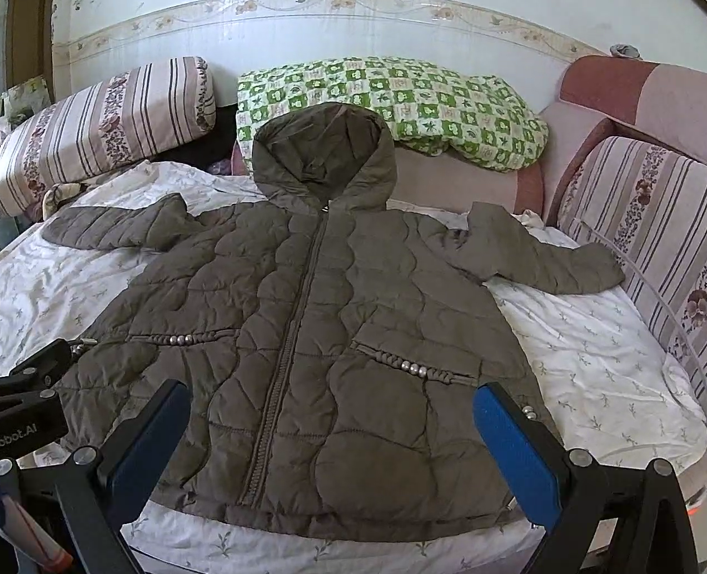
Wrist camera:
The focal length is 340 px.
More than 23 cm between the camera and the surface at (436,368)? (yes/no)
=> yes
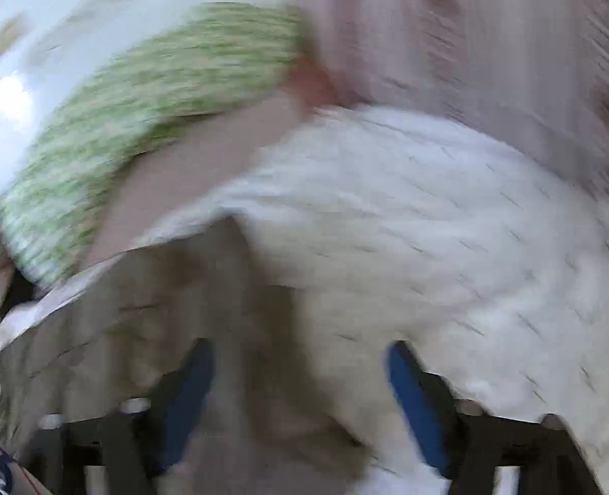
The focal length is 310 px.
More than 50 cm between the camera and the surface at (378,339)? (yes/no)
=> no
